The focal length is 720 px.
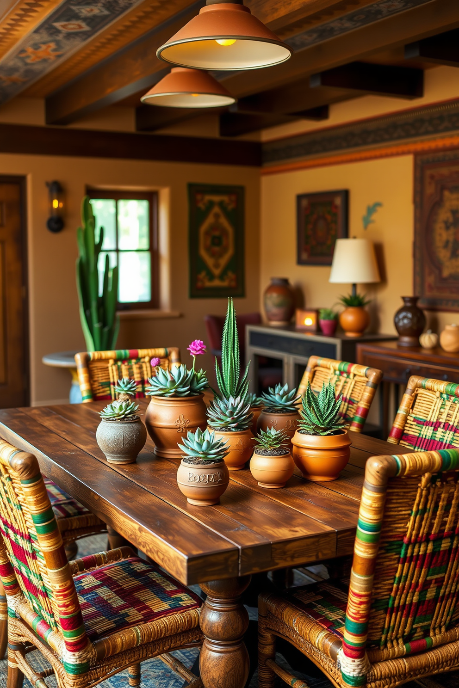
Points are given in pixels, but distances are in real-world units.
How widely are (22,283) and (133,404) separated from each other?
407cm

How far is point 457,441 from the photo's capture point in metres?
2.25

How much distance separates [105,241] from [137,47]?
244cm

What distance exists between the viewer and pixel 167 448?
2.17m

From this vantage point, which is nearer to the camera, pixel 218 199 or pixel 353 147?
pixel 353 147

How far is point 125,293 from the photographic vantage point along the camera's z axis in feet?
21.0

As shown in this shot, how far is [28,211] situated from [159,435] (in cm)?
414

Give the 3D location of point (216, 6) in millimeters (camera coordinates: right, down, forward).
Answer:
(-36, -945, 2004)

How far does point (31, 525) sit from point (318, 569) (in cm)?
190

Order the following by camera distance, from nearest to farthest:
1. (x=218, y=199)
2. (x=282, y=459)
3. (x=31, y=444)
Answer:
1. (x=282, y=459)
2. (x=31, y=444)
3. (x=218, y=199)

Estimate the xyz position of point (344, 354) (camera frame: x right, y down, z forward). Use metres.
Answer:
(0.78, 0.07, 4.85)

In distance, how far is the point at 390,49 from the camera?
3.63m

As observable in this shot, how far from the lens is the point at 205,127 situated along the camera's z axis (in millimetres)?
6402

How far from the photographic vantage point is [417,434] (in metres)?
2.44

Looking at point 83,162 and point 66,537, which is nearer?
point 66,537

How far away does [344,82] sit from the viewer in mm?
4402

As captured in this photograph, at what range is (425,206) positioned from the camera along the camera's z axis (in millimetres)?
4828

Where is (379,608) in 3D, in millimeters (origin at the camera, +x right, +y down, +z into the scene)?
(319, 563, 1522)

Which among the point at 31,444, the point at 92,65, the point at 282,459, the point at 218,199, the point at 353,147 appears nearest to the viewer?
the point at 282,459

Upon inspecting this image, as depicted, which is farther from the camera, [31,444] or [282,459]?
[31,444]

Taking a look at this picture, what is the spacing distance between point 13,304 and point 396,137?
10.7ft

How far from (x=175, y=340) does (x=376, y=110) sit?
2.61 metres

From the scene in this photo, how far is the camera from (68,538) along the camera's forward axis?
249cm
